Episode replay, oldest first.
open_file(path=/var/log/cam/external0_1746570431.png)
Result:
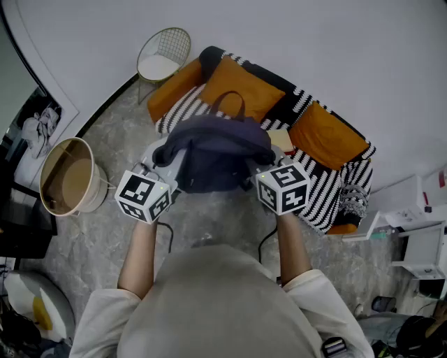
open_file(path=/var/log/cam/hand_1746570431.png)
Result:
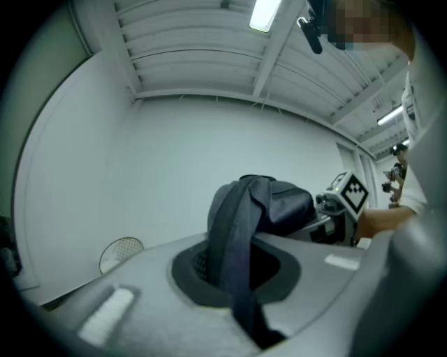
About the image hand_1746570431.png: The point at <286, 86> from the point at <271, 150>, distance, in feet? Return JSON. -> {"value_ft": 4.3}
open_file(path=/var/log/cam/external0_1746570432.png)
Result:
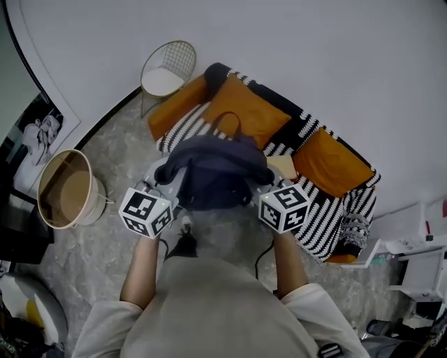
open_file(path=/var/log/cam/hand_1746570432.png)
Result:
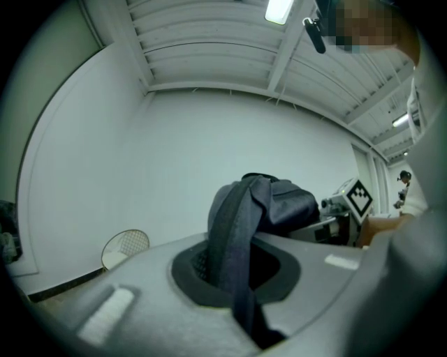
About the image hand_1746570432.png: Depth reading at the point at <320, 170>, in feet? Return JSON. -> {"value_ft": 4.3}
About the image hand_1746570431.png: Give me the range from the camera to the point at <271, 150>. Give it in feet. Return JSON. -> {"value_ft": 4.8}
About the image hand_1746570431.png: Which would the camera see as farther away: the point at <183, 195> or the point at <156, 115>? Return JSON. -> {"value": "point at <156, 115>"}
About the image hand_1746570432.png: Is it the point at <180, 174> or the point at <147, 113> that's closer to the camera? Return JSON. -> {"value": "point at <180, 174>"}
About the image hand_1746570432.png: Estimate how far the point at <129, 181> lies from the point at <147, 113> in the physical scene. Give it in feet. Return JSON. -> {"value_ft": 3.6}
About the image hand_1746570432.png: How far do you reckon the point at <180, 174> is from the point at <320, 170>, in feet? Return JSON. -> {"value_ft": 6.5}
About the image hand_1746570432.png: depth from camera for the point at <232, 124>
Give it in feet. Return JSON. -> {"value_ft": 4.4}
